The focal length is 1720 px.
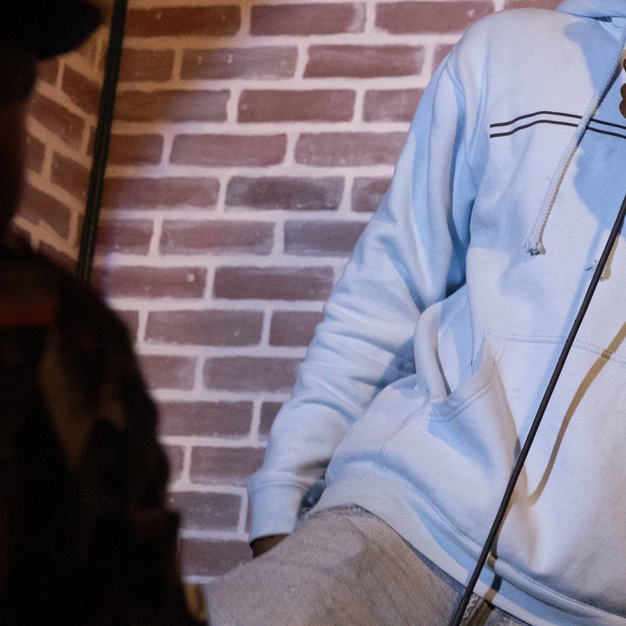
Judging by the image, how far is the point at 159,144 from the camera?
3.96 m

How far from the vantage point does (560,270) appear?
7.73 ft

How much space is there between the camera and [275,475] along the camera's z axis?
246 cm

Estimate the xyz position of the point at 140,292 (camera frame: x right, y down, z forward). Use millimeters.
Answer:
(-389, -46, 3928)

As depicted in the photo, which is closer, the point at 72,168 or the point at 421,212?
the point at 421,212

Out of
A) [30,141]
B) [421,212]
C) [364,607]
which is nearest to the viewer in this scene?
[364,607]

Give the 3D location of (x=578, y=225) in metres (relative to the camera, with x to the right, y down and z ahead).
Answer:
(0.37, -0.12, 2.38)

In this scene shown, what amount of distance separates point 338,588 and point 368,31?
1.95m

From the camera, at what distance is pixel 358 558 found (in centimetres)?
221

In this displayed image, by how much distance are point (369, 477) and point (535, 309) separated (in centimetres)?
32

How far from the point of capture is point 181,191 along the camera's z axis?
3.93m

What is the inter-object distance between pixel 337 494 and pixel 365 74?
168 centimetres

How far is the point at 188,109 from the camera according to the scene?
3.96 metres

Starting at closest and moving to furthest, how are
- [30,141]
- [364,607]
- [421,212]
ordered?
[364,607] → [421,212] → [30,141]

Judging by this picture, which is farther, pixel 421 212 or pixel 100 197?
pixel 100 197

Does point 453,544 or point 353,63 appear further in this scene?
point 353,63

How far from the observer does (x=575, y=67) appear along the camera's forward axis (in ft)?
8.36

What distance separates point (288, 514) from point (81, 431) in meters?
1.28

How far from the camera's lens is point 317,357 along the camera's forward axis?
258 cm

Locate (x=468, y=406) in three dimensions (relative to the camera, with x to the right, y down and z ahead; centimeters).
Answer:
(21, 12, 228)

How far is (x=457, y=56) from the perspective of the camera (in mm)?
2654

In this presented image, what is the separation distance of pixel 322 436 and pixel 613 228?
0.53m

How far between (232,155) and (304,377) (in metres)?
1.41
